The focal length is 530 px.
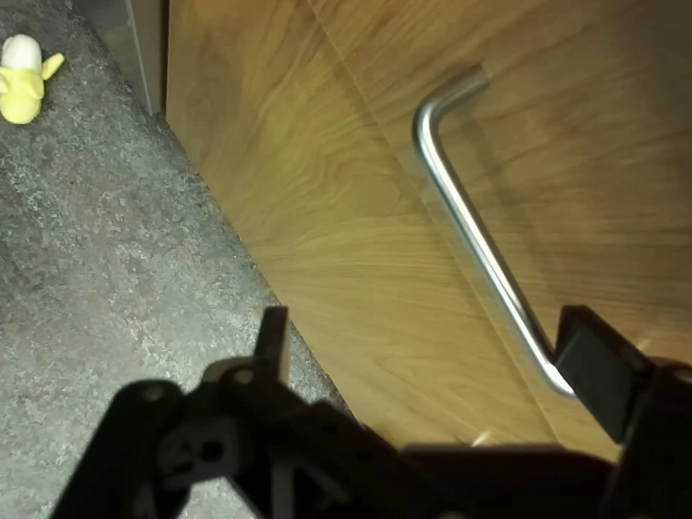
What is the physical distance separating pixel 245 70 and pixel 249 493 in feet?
0.973

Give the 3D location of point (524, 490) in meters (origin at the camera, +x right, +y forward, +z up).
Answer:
(0.029, 0.088, -0.038)

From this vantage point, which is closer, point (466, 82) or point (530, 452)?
point (530, 452)

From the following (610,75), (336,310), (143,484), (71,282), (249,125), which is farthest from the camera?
(71,282)

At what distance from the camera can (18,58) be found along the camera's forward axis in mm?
699

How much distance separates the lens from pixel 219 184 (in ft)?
2.065

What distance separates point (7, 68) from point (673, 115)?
31.93 inches

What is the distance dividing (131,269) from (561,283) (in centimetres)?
68.8

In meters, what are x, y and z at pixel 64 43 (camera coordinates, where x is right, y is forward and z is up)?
(-0.407, 0.746, 0.312)

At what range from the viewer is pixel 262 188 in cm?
48.2

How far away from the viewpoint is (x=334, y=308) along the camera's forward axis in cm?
52.3

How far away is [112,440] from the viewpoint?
9.4cm

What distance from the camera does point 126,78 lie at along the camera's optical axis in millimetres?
773

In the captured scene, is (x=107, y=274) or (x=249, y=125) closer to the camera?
(x=249, y=125)

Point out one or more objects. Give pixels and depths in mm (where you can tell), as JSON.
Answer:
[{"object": "plush banana", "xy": [20, 87], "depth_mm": 697}, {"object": "silver bar handle", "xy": [489, 253]}]

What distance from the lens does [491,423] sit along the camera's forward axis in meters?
0.351

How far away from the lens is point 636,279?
17.2 cm

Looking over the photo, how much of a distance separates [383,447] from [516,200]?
132 mm
